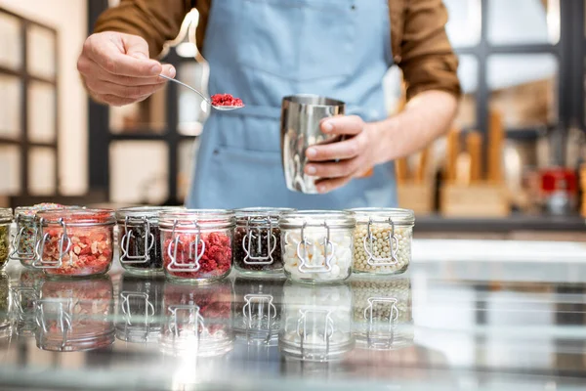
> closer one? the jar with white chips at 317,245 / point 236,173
the jar with white chips at 317,245
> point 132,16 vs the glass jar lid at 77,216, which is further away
point 132,16
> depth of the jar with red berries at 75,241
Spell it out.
one hundred twenty centimetres
